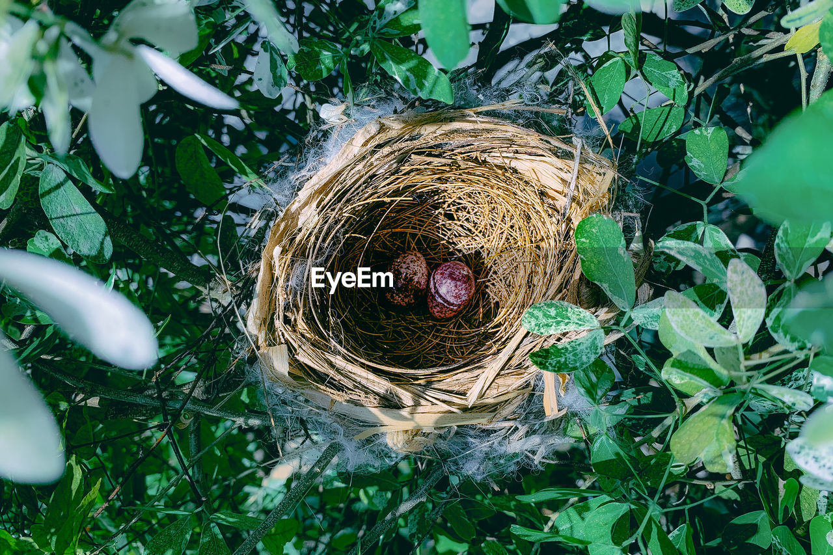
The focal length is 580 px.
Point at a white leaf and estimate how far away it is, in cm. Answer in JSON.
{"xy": [116, 116], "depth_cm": 13.0}
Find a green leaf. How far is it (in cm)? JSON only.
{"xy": [73, 216], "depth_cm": 22.8}
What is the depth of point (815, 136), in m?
0.10
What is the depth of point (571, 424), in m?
0.32
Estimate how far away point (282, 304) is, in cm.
29.8
